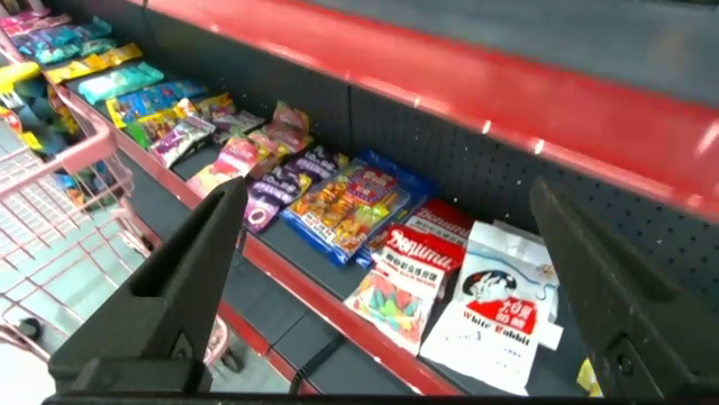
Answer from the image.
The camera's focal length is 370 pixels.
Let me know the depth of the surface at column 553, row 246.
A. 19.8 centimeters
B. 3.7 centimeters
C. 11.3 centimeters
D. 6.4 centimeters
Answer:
C.
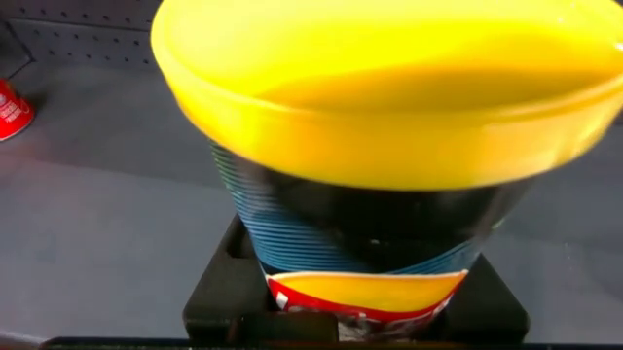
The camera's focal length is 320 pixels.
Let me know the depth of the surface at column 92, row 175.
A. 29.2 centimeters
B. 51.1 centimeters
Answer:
A.
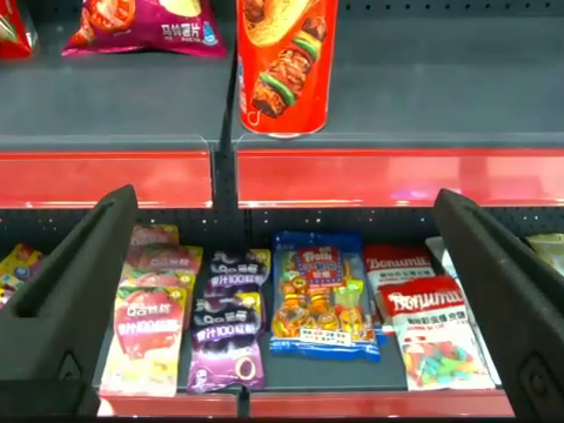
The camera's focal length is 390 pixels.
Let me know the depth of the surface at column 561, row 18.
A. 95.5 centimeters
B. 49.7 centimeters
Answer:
B.
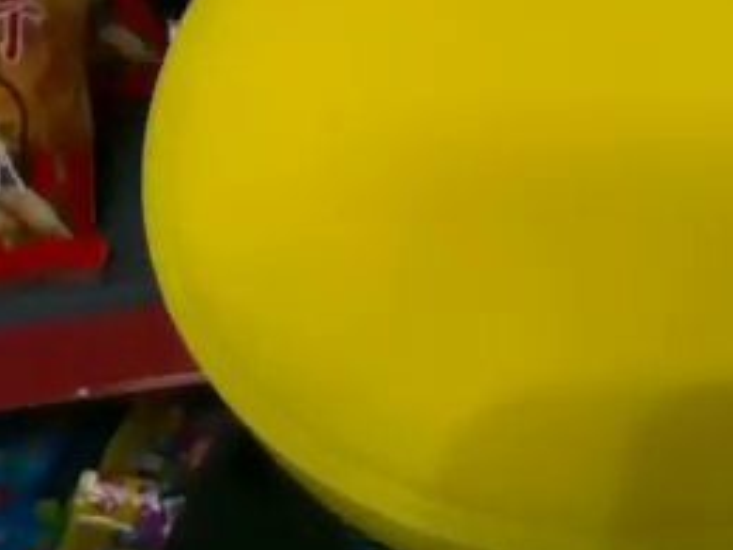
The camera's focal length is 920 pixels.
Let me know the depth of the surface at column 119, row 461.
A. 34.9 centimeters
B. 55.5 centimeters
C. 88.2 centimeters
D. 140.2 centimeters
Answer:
C.
